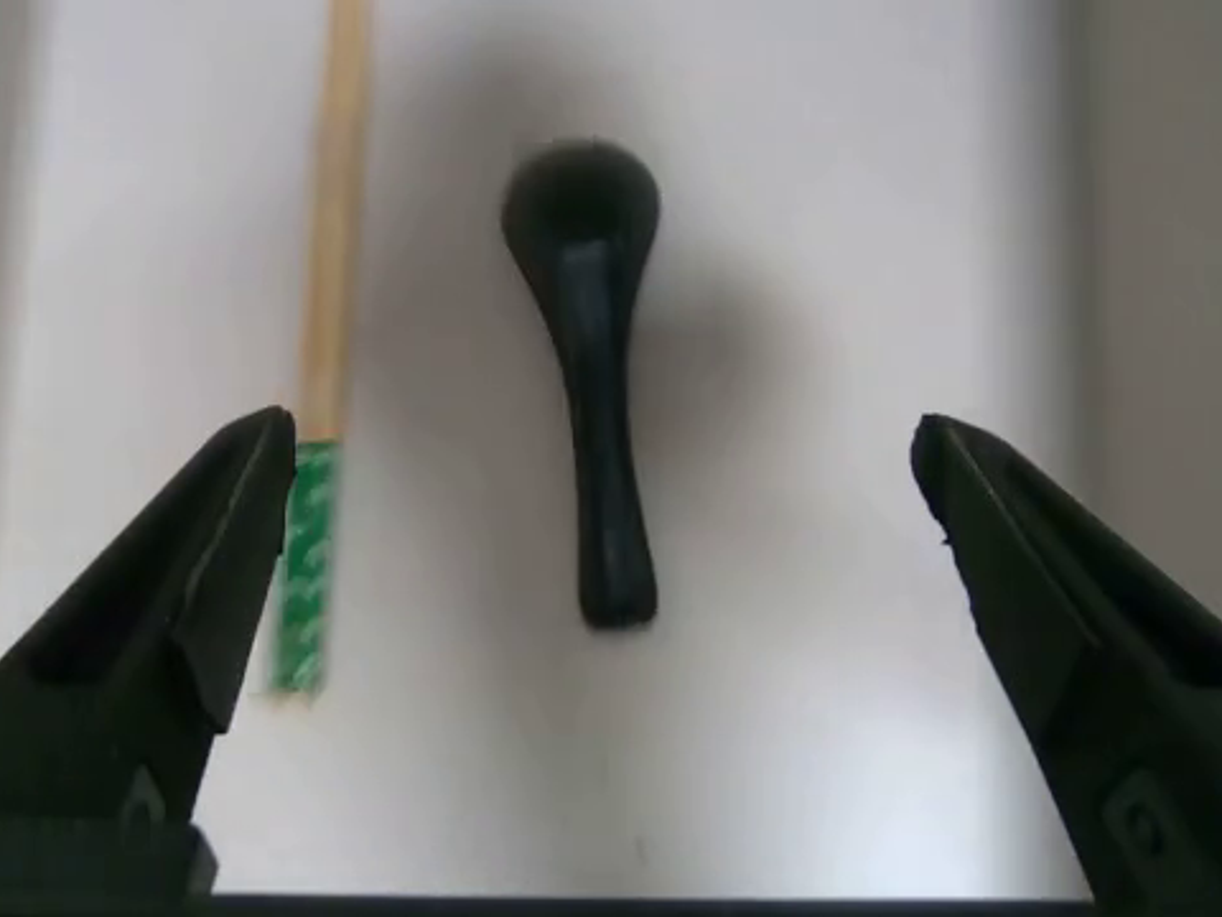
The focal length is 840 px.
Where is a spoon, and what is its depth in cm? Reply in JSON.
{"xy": [594, 406], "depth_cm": 24.1}
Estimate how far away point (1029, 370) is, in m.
0.251
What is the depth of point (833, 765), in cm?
24.3
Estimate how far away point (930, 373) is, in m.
0.255
